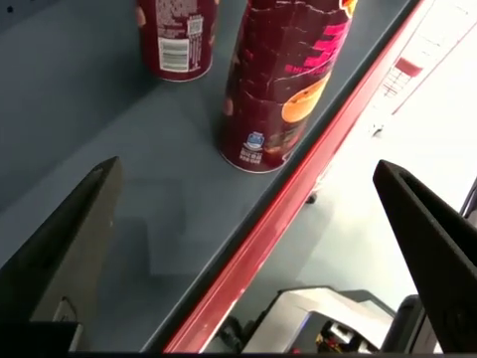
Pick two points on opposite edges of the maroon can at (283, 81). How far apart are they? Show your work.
Actual size ≈ 5.7 cm
Endpoints: (231, 68), (322, 91)
Size in pixels = sqrt((322 - 231)^2 + (91 - 68)^2) = 94 px
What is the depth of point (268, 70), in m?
0.178
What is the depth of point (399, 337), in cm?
41.9
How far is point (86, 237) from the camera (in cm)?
9.1
